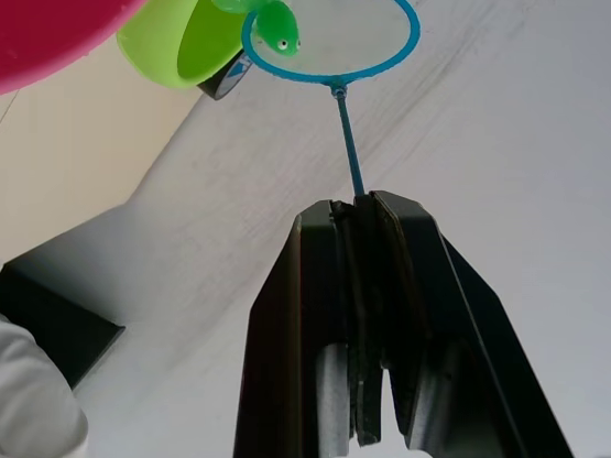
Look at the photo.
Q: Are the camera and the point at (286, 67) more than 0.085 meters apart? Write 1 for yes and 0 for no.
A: 1
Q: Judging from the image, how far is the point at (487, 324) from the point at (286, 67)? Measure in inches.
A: 5.6 inches.
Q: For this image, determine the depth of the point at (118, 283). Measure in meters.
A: 0.816 meters.
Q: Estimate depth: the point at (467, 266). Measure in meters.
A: 0.069 meters.
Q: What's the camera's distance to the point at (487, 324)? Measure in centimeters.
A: 6.2 centimeters.
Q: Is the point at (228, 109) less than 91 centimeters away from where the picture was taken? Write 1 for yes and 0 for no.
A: 1
